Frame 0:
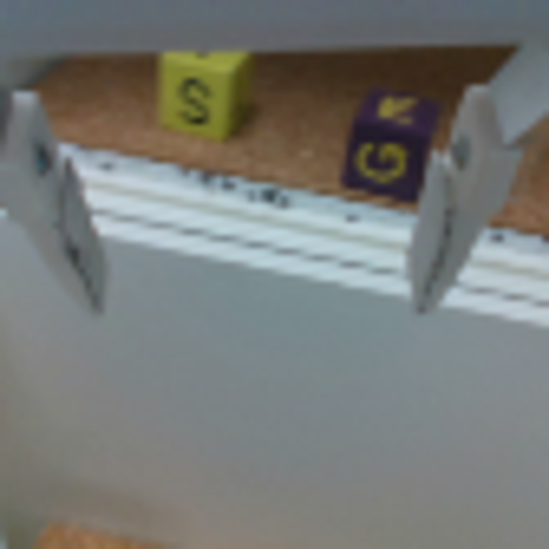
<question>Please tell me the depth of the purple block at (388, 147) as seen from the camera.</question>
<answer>About 29.5 cm from the camera.</answer>
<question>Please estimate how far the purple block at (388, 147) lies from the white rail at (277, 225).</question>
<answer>Somewhere around 5.9 cm.</answer>
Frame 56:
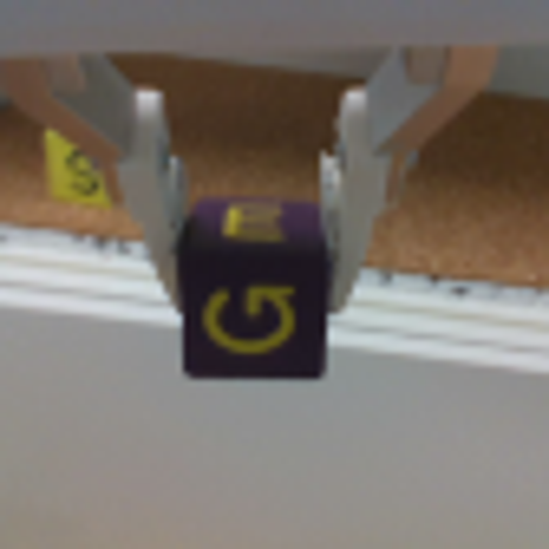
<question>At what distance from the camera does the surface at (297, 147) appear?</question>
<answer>42.6 cm from the camera.</answer>
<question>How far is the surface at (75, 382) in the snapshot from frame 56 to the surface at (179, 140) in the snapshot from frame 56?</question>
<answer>About 17.5 cm apart.</answer>
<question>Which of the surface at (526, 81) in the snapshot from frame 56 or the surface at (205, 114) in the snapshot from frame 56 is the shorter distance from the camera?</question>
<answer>The nearer one is the surface at (205, 114) in the snapshot from frame 56.</answer>
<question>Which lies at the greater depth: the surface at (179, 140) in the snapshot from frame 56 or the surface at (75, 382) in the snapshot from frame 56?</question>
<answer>The farther one is the surface at (179, 140) in the snapshot from frame 56.</answer>
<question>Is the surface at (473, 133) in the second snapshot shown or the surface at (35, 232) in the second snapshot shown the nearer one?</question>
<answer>The surface at (35, 232) in the second snapshot shown, it seems.</answer>
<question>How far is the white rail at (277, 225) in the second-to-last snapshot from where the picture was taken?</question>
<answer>30.4 cm, roughly.</answer>
